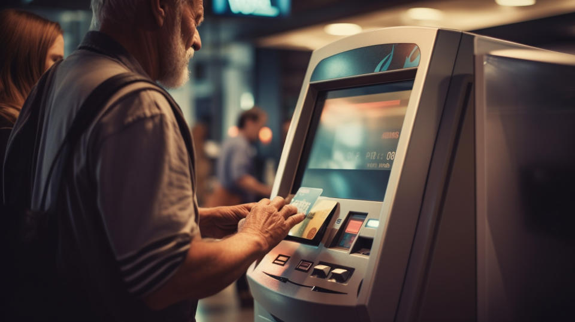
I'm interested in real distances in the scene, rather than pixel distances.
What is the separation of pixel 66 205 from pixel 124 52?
0.36 metres

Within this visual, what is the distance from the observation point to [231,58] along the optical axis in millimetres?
10820

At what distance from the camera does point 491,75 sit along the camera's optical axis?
121 centimetres

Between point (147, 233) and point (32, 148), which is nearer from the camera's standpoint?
point (147, 233)

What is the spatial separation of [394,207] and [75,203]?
0.72 metres

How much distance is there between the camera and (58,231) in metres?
1.03

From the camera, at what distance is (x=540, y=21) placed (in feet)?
14.3

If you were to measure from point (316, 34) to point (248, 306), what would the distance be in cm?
335

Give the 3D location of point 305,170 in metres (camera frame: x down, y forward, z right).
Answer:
(0.03, 1.71, 0.06)

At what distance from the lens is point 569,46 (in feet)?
13.3

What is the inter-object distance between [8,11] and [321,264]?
4.94 feet

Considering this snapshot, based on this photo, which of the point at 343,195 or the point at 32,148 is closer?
the point at 32,148

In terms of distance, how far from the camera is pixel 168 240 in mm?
956

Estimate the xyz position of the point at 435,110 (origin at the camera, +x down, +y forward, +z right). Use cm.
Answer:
(-13, 131, 37)

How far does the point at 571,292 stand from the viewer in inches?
55.3

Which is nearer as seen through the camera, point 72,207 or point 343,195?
point 72,207

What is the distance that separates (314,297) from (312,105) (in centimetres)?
67

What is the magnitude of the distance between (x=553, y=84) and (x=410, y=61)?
1.28 ft

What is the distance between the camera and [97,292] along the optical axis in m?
1.04

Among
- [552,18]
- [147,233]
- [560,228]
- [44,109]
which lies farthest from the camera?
[552,18]

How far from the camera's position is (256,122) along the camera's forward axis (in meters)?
4.86

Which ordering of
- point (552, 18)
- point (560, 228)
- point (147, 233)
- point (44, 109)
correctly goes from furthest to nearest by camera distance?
point (552, 18) > point (560, 228) > point (44, 109) > point (147, 233)

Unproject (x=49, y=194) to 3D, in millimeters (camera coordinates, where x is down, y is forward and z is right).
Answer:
(66, 1027, -471)
